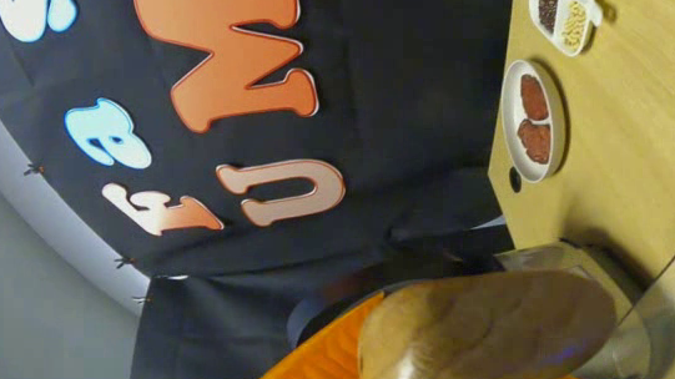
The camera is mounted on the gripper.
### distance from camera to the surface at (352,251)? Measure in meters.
It's roughly 1.193 m from the lens.

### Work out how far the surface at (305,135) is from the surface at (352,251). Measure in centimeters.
They're about 50.1 cm apart.

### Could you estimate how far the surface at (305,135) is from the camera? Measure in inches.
About 33.2 in.

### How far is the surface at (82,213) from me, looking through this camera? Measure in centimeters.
Estimated at 101.8 cm.

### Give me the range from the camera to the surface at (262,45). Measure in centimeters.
Roughly 66.6 cm.

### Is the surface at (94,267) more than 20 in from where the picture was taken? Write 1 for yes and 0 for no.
1

